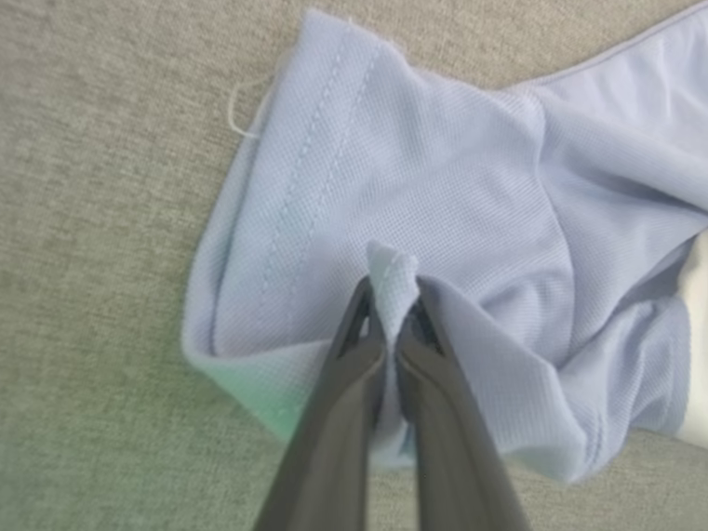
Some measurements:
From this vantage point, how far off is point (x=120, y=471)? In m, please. 0.102 m.
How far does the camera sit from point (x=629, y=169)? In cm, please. 15.8 cm.
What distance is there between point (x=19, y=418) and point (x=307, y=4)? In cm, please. 11.7 cm.
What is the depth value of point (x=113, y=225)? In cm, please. 10.0 cm.
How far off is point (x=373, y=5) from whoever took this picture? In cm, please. 12.5 cm.
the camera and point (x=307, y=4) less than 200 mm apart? Yep.
